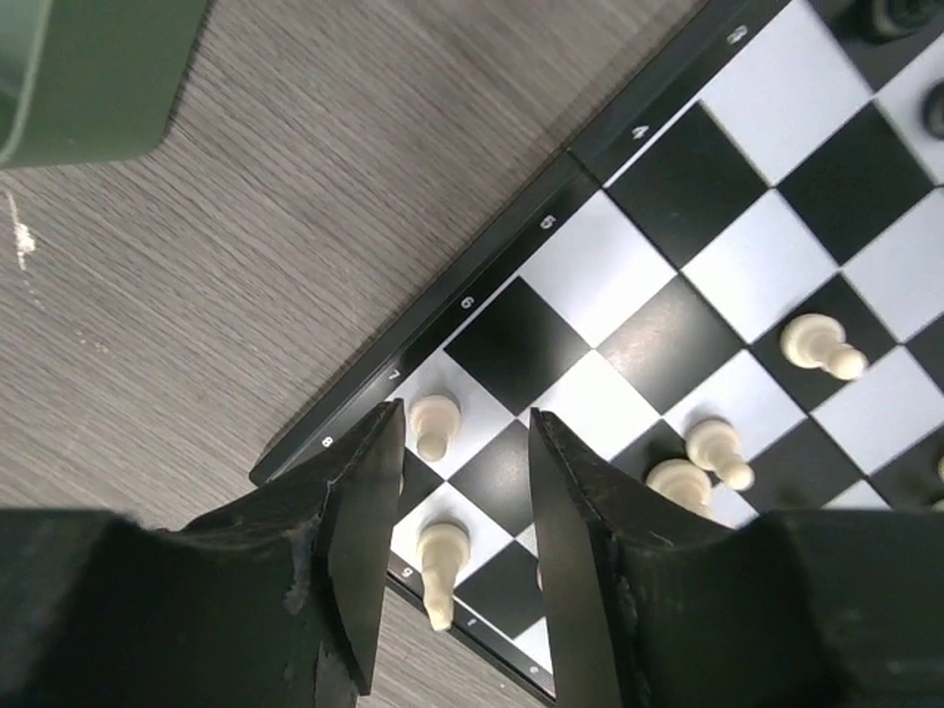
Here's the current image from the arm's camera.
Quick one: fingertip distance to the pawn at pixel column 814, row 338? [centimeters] 9.9 cm
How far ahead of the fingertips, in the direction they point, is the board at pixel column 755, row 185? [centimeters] 5.1 cm
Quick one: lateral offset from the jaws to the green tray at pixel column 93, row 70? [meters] left 0.078 m
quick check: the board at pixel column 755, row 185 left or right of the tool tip right
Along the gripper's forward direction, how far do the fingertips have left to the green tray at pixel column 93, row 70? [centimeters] 4.2 cm
